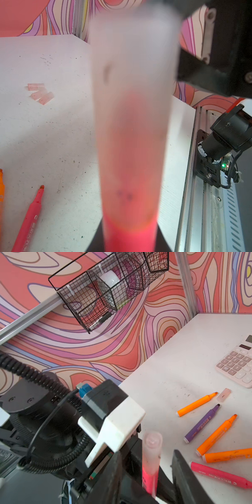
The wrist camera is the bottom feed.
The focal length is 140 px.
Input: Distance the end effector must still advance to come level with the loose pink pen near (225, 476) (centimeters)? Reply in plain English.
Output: The approach-axis offset between the TCP and the loose pink pen near (225, 476) is 8.9 cm.
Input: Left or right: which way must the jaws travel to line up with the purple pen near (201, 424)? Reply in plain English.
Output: Relative to the gripper, the purple pen near (201, 424) is on the right.
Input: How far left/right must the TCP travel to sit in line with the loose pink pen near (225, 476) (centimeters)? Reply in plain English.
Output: The left-right offset of the loose pink pen near (225, 476) with respect to the end effector is 15.0 cm right.
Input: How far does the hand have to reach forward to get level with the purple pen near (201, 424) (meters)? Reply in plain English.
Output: To be level with the purple pen near (201, 424), the gripper must still advance 0.191 m.
